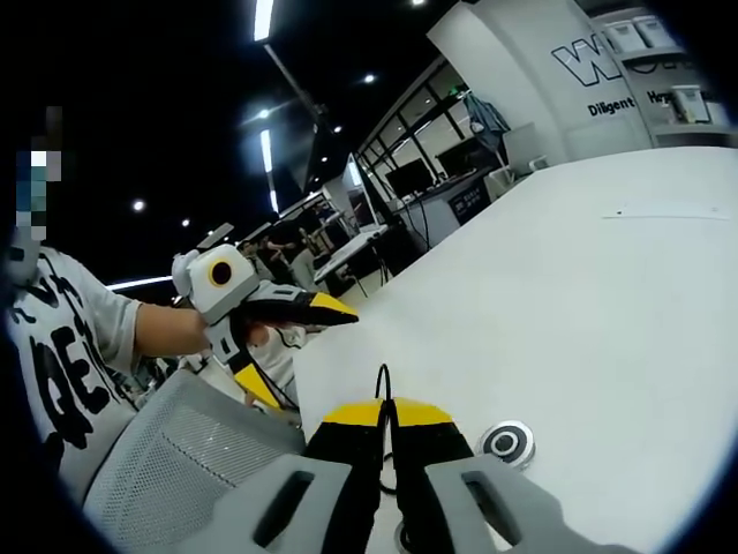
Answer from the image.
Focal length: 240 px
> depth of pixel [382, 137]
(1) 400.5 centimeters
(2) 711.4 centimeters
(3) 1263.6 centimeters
1
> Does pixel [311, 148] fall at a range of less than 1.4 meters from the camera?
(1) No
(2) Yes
2
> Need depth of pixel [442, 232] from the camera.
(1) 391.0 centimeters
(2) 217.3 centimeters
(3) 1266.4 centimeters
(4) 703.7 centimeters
2
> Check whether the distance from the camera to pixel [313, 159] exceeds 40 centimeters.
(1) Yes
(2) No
1
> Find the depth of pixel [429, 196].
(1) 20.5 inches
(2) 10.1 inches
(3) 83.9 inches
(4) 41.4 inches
3
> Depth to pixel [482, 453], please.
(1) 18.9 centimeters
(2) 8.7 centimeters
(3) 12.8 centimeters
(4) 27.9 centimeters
3
